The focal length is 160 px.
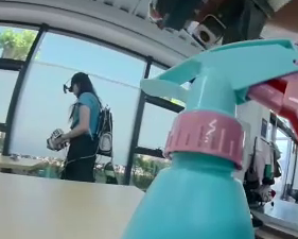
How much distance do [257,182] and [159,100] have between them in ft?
8.43

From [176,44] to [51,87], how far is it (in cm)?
193.5

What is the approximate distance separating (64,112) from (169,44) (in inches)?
71.96

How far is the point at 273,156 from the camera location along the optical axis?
2.91 m

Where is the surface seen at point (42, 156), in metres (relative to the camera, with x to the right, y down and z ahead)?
(-1.428, 0.410, 1.948)

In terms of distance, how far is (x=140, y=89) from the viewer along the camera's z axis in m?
2.68

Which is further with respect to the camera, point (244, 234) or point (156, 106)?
point (156, 106)

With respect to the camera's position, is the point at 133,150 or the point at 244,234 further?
the point at 133,150

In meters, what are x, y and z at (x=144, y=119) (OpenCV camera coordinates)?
(-0.068, -0.003, 2.616)

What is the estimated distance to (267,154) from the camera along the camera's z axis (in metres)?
2.84

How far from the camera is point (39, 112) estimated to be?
6.696ft

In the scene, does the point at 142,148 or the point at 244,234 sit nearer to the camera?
the point at 244,234

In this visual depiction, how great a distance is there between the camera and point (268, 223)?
2086 mm

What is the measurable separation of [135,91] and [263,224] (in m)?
3.33

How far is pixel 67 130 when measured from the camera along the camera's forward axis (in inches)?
84.44

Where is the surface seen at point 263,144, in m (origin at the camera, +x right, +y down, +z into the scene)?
(2.443, 0.386, 2.934)

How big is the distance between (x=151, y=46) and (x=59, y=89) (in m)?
1.44

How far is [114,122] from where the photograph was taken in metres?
2.43

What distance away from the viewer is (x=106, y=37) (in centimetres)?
246.7

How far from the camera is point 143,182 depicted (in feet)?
8.04

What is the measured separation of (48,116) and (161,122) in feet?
5.57
